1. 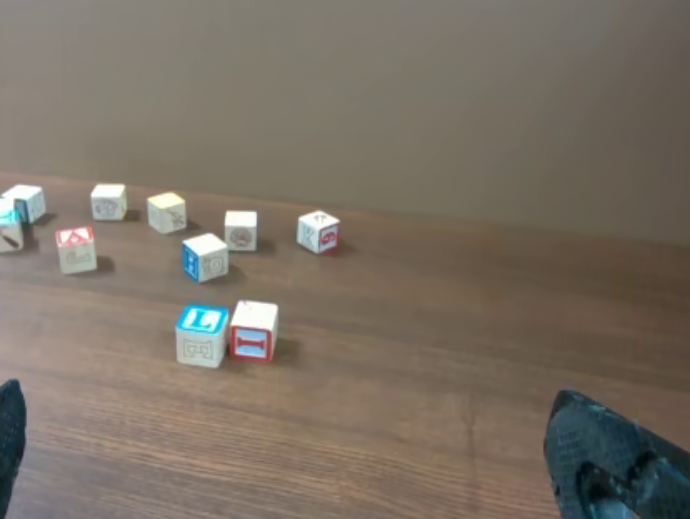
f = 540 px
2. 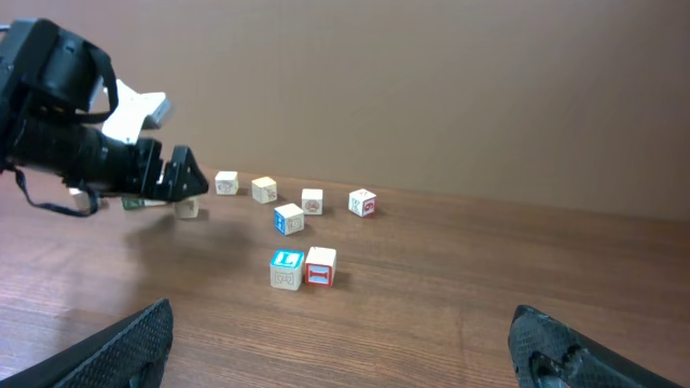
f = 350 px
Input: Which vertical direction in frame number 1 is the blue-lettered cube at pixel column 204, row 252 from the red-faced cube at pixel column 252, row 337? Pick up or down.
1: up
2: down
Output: 1
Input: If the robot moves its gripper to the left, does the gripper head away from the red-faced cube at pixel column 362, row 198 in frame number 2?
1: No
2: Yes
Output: 2
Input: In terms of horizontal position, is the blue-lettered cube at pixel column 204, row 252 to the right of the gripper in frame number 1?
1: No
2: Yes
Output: 1
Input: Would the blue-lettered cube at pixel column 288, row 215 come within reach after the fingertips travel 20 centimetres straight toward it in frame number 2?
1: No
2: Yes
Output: 1
